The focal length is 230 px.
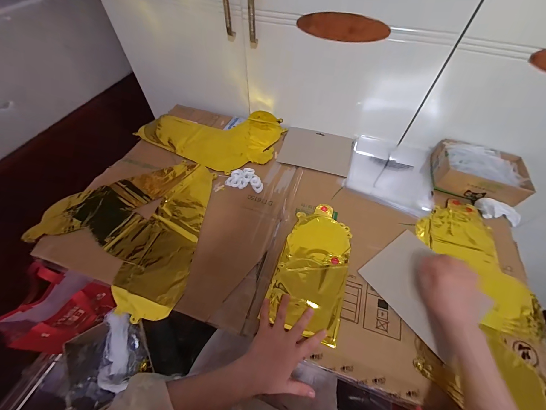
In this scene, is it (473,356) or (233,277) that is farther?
(233,277)

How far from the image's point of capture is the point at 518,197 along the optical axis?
0.55 meters

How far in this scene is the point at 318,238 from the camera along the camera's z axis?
20.36 inches

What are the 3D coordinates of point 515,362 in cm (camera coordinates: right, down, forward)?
(41.5, 27.0, 40.1)

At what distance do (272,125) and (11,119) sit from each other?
0.80m

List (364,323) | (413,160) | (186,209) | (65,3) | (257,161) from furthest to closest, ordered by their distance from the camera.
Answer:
(65,3) → (413,160) → (257,161) → (186,209) → (364,323)

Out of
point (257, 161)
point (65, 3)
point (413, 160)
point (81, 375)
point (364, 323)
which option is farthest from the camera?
point (65, 3)

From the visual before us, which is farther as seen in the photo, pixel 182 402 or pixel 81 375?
pixel 81 375

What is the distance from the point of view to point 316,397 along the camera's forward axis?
47.4 cm

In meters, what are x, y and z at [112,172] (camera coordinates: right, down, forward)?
(-0.440, -0.090, 0.641)

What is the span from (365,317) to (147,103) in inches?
41.64

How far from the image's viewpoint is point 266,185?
606 mm

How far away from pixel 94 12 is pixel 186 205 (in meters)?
1.26

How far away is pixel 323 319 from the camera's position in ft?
1.39

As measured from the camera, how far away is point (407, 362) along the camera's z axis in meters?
0.40

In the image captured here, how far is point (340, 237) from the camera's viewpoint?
1.692ft

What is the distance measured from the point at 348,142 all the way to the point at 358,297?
0.47 meters

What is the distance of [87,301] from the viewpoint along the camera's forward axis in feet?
2.92

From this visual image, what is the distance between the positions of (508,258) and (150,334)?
1.20m

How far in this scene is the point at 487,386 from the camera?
31.9 centimetres

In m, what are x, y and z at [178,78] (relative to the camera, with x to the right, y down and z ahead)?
(-0.404, -0.537, 0.998)

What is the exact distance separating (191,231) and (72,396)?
2.375 feet

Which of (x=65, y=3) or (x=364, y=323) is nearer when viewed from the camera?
(x=364, y=323)
